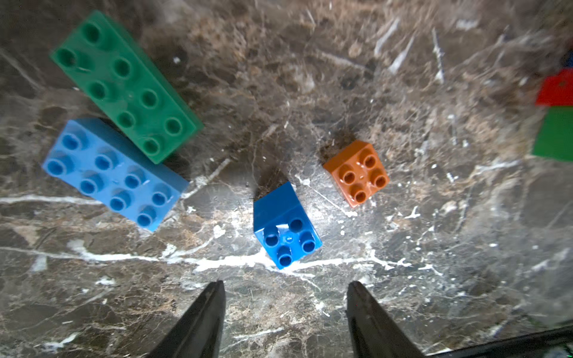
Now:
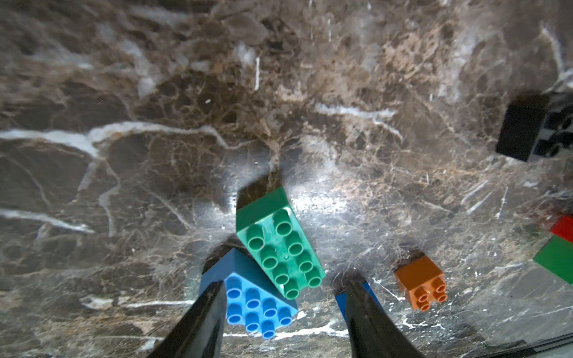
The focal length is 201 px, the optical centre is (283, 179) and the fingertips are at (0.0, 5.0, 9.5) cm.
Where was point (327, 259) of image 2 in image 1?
[221, 141]
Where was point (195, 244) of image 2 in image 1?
[50, 112]
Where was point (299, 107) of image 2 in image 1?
out of view
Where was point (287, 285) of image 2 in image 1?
[135, 129]
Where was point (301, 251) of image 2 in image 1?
[133, 72]
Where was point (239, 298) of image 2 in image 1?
[78, 150]
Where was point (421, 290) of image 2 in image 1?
[345, 167]
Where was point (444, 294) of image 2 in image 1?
[381, 176]
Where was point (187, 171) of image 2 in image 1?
out of view
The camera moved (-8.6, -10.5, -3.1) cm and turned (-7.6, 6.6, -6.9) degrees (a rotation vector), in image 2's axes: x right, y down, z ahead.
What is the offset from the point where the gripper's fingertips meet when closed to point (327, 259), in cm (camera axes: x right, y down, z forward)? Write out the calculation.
Same point in image 1: (221, 141)
Lens distortion: small
With the camera's turn undone = (221, 141) rotated by (7.6, -6.6, 6.9) degrees = (199, 101)
Parallax in y = 101 - 259 = -158 px
Pixels from centre = 101 - 179 = -78 px
Depth = (focal length × move down - pixels from centre × move ahead) / parallax = (201 × (-10.5) - (-78) × (-3.1)) / (-158) = (-2110.5 - 241.8) / (-158) = -2352.3 / (-158) = 14.9 cm
Right of the camera ≈ 3.2 cm
Down from the camera ≈ 5.6 cm
Offset = (right, down, depth) - fingertips = (3.2, 5.6, 14.9) - (0.0, 5.0, 9.5) = (3.2, 0.6, 5.4) cm
Would the fingertips close on that exact spot? no
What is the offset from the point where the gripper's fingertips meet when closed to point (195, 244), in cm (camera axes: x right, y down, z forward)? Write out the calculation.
Same point in image 1: (50, 112)
Lens distortion: small
With the camera's turn undone = (50, 112) rotated by (7.6, -6.6, 6.9) degrees = (-20, 29)
Parallax in x = -20 - 195 = -215 px
Pixels from centre = -20 - 283 = -303 px
Depth = (focal length × move right - pixels from centre × move ahead) / parallax = (201 × (-8.6) - (-303) × (-3.1)) / (-215) = (-1728.6 - 939.3) / (-215) = -2667.9 / (-215) = 12.4 cm
Right of the camera ≈ -5.5 cm
Down from the camera ≈ 3.8 cm
Offset = (right, down, depth) - fingertips = (-5.5, 3.8, 12.4) - (0.0, 5.0, 9.5) = (-5.5, -1.2, 2.9) cm
Would the fingertips close on that exact spot? no
